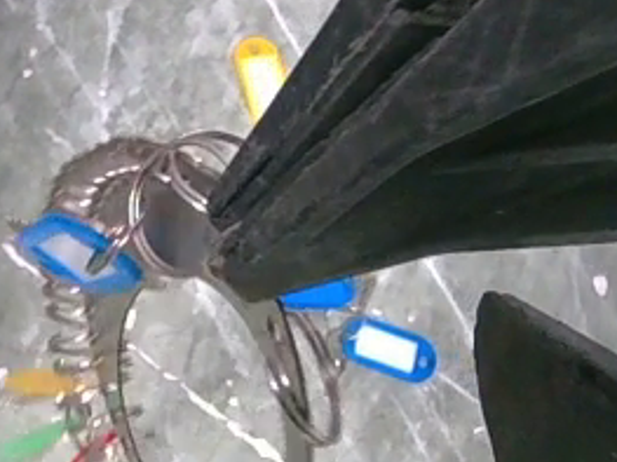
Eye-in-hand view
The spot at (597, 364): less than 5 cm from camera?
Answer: Nope
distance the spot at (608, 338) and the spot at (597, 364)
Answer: About 38.8 cm
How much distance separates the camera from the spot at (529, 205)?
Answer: About 12.2 cm
